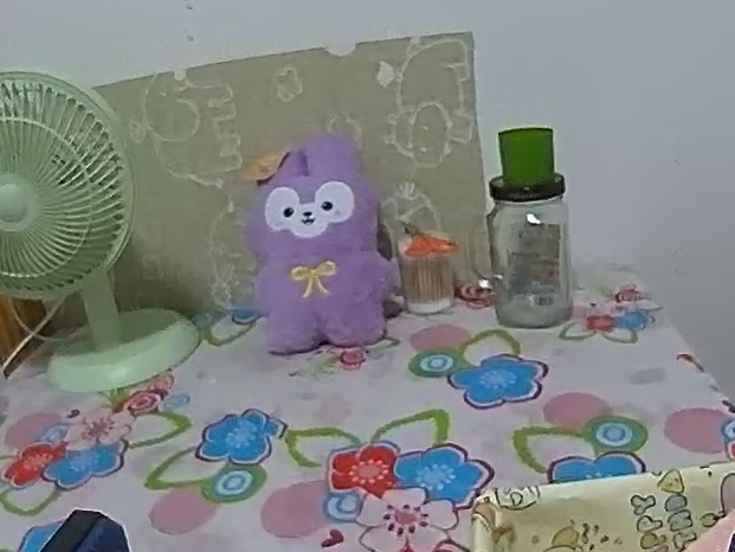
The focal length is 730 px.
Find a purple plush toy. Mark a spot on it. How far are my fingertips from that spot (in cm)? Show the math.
Where the fingertips would meet: pixel (431, 513), depth ≈ 12.9 cm
Purple plush toy: pixel (323, 277), depth ≈ 68.3 cm
Ahead = object depth - fingertip depth = 68.3 - 12.9 = 55.4 cm
Right of the fingertips ≈ -9.7 cm
Down from the fingertips ≈ -6.9 cm
Distance = √(ahead² + right² + down²) = √(55.4² + (-9.7)² + (-6.9)²) = 56.7 cm
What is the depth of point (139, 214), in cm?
79.0
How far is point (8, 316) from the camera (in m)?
0.785
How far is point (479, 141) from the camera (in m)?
0.770
